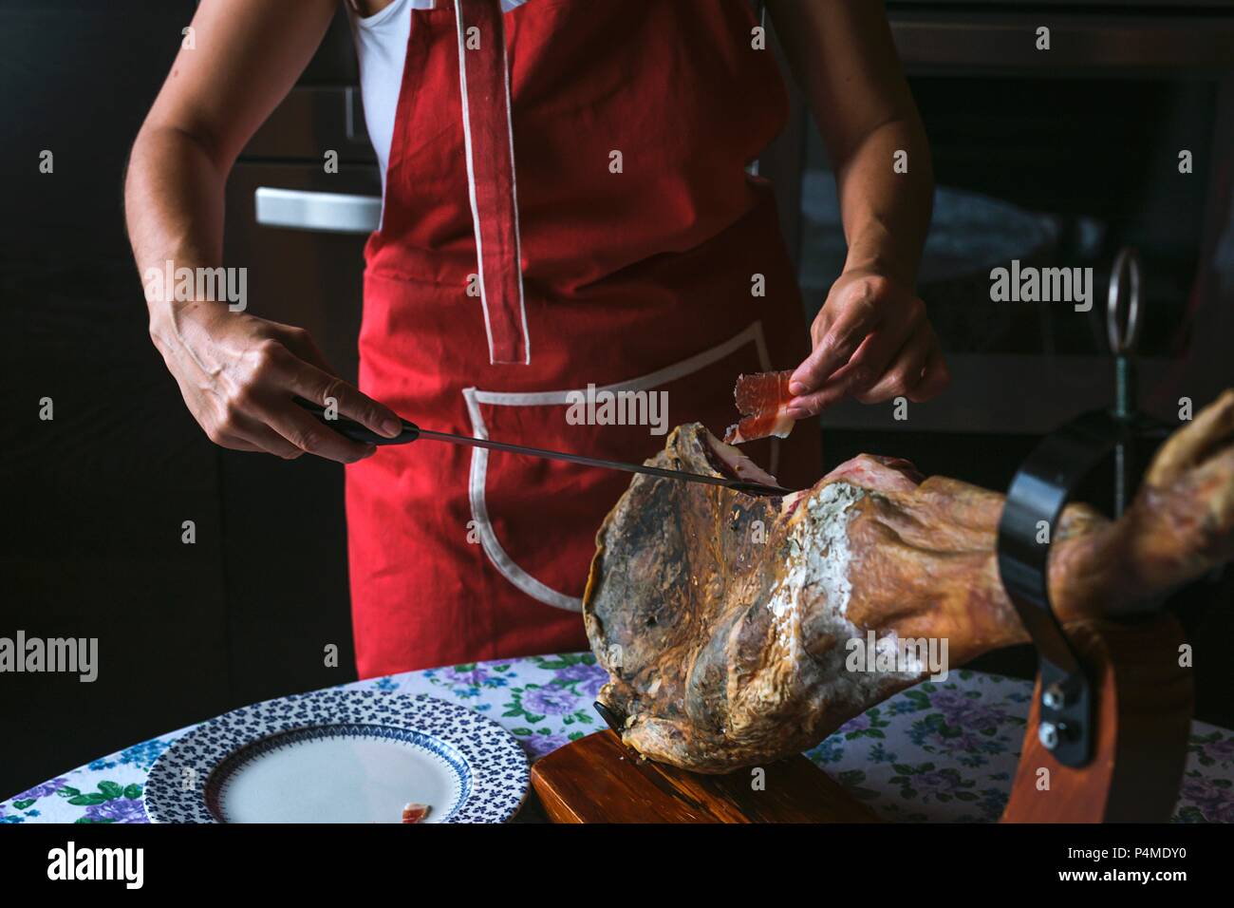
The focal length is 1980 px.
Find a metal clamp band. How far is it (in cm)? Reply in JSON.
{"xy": [1033, 571], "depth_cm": 99.0}
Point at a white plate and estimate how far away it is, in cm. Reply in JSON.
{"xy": [340, 764], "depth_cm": 136.4}
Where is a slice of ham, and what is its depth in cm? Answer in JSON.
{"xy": [761, 406], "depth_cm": 143.8}
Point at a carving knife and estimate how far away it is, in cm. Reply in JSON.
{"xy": [521, 450], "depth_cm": 129.4}
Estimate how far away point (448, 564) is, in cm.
162.1
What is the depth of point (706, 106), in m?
1.609
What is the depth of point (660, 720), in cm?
132.7
